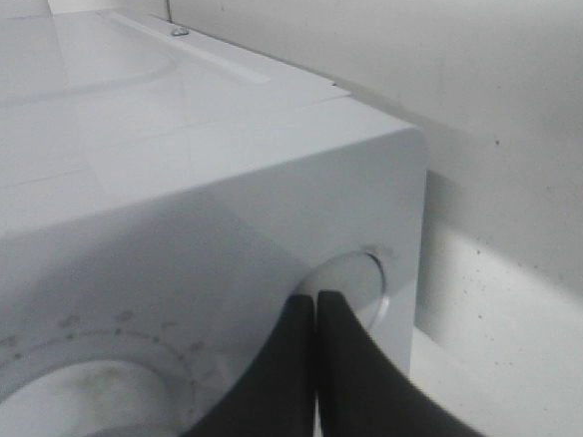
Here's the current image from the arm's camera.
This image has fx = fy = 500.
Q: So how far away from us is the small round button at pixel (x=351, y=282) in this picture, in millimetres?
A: 126 mm
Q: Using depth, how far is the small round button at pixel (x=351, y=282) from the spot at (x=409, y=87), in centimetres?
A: 6 cm
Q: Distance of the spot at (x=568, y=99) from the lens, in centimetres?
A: 11 cm
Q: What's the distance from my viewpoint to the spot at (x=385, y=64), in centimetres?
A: 15 cm
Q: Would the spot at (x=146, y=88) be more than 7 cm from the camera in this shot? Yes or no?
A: Yes
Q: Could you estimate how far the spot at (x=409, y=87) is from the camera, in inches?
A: 6 in
